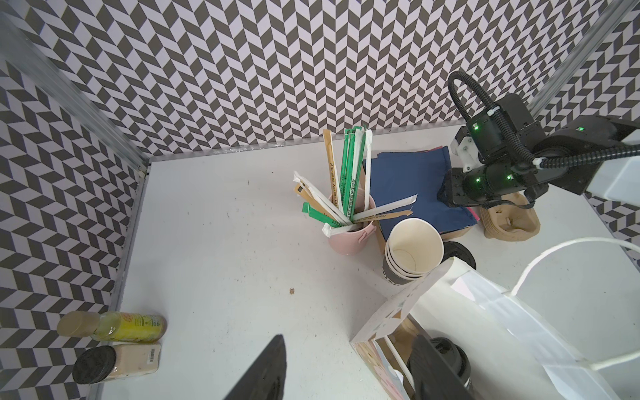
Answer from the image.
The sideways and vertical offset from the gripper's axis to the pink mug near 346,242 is 0.02 m right and 0.16 m down.
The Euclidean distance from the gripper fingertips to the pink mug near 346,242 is 0.35 m.
